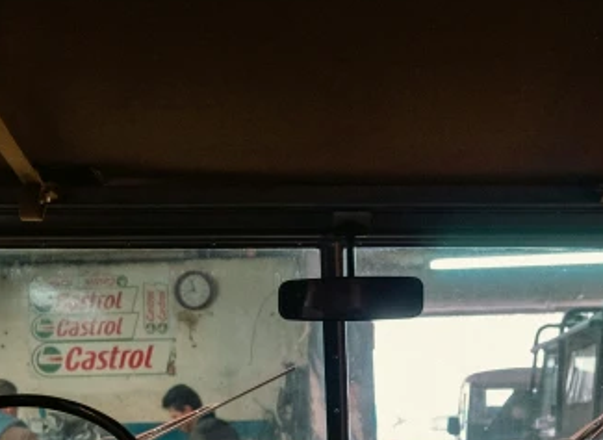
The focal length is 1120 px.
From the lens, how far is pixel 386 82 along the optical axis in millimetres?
2684

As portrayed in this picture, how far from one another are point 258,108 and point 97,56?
1.46 feet

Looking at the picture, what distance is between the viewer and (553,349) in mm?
3464

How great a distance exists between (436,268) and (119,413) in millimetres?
1096

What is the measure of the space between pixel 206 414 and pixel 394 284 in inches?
28.5

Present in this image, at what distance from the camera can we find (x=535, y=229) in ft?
11.1

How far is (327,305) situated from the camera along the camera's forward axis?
3.33m

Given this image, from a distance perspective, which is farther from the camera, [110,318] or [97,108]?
[110,318]

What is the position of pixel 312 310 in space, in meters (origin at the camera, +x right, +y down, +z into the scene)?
(0.03, 0.27, 3.33)

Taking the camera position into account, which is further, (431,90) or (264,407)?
(264,407)

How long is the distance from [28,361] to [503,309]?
1.51 m

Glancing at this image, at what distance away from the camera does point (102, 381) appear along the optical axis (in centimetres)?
351

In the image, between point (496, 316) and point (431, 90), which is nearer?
point (431, 90)

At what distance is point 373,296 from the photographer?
11.0 ft

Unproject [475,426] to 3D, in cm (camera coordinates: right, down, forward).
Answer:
(55, 64, 346)

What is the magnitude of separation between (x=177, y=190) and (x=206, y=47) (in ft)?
2.86

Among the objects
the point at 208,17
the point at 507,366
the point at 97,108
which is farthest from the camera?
the point at 507,366

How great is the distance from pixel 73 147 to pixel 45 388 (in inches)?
34.8

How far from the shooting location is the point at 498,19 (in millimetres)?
2418

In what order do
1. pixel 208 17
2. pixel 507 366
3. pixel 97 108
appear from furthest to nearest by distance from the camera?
1. pixel 507 366
2. pixel 97 108
3. pixel 208 17

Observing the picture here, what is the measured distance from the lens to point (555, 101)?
278cm

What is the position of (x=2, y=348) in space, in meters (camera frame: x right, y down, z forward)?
(-0.96, 0.41, 3.55)

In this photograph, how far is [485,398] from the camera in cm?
347
